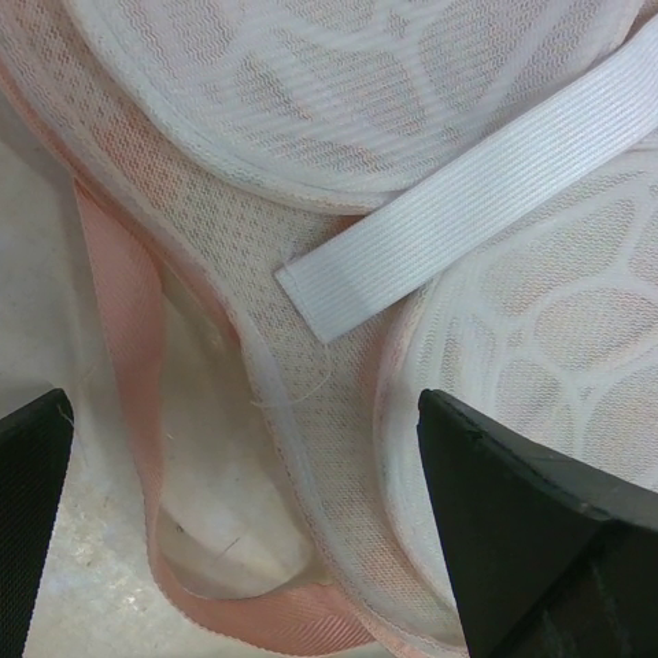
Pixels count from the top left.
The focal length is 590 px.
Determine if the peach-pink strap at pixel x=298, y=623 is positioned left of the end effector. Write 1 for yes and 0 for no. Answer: 0
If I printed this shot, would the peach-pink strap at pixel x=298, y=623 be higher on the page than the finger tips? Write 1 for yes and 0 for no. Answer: 0
